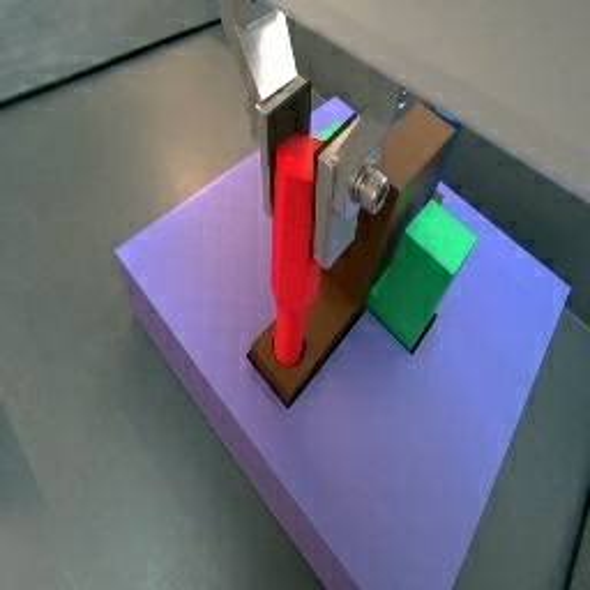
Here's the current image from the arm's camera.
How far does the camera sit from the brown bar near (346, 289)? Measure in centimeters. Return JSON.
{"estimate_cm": 22.0}
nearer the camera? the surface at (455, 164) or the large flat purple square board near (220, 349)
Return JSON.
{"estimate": "large flat purple square board near (220, 349)"}
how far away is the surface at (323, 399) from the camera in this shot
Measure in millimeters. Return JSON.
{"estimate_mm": 200}
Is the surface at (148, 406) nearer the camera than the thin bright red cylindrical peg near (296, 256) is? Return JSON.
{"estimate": false}
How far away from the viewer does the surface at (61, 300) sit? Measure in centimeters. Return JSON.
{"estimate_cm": 26.7}
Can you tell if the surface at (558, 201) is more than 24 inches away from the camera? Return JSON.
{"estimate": false}
